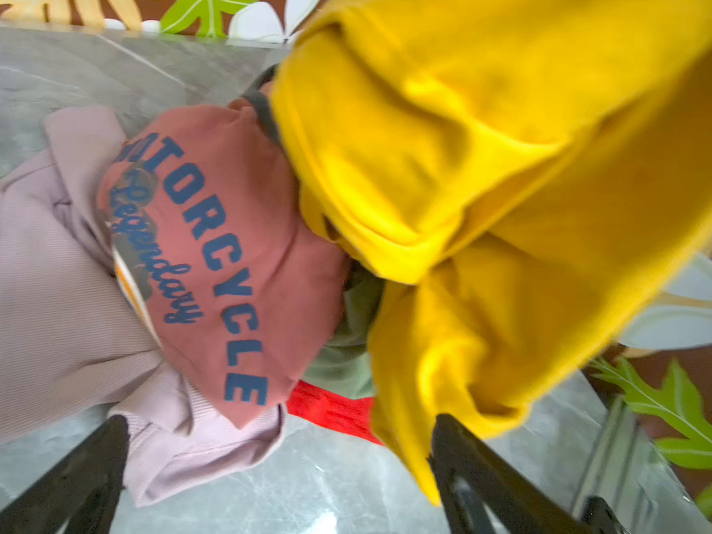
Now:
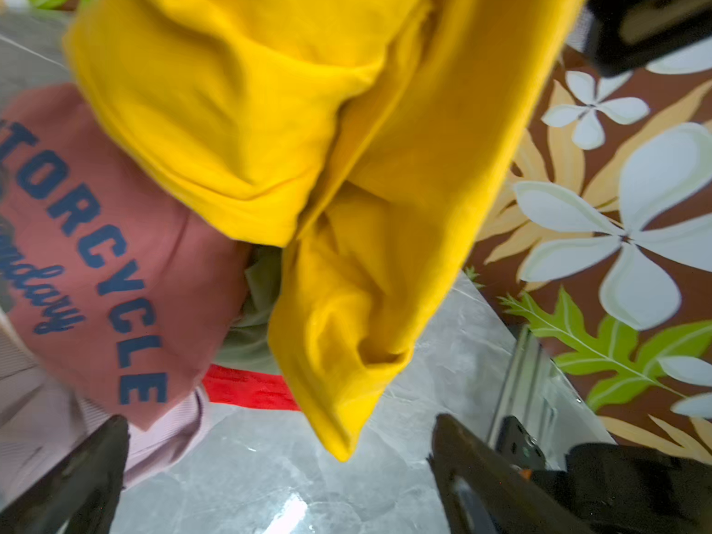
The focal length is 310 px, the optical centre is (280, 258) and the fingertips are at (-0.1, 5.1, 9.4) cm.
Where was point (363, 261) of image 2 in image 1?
[487, 308]
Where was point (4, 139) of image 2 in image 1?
[158, 150]
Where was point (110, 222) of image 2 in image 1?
[232, 231]
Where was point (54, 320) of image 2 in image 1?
[180, 312]
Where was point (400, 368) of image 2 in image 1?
[514, 423]
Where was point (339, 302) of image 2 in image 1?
[454, 344]
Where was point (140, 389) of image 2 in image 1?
[243, 389]
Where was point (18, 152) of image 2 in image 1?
[167, 162]
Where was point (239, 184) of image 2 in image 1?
[407, 233]
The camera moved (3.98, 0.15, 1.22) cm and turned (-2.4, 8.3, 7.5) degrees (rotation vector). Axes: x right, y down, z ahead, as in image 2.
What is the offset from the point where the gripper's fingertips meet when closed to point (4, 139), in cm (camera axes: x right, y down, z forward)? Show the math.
Same point in image 1: (158, 150)
Lens distortion: small
Without the rotation = (158, 150) rotated by (2.4, -8.3, -7.5) degrees = (85, 148)
Parallax in x = 85 - 4 = 81 px
Pixels from centre = 85 - 280 = -195 px
Depth = (focal length * move right - pixels from centre * move ahead) / parallax = (310 * 3.98 - (-195) * 1.22) / 81 = (1233.8 - (-237.9)) / 81 = 1471.7 / 81 = 18.2 cm
Right of the camera ~ -16.3 cm
Down from the camera ~ -6.5 cm
Offset = (right, down, depth) - fingertips = (-16.3, -6.5, 18.2) - (-0.1, 5.1, 9.4) = (-16.2, -11.6, 8.8) cm
Between the fingers? no
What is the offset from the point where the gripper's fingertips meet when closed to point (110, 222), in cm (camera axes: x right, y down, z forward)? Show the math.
Same point in image 1: (232, 231)
Lens distortion: small
Without the rotation = (232, 231) rotated by (2.4, -8.3, -7.5) degrees = (180, 226)
Parallax in x = 180 - 110 = 70 px
Pixels from centre = 180 - 280 = -100 px
Depth = (focal length * move right - pixels from centre * move ahead) / parallax = (310 * 3.98 - (-100) * 1.22) / 70 = (1233.8 - (-122)) / 70 = 1355.8 / 70 = 19.4 cm
Right of the camera = (x - centre x) * depth / focal length = (110 - 280) * 19.4 / 310 = -10.6 cm
Down from the camera = (y - centre y) * depth / focal length = (222 - 258) * 19.4 / 310 = -2.3 cm
Offset = (right, down, depth) - fingertips = (-10.6, -2.3, 19.4) - (-0.1, 5.1, 9.4) = (-10.5, -7.4, 10.0) cm
Between the fingers? no
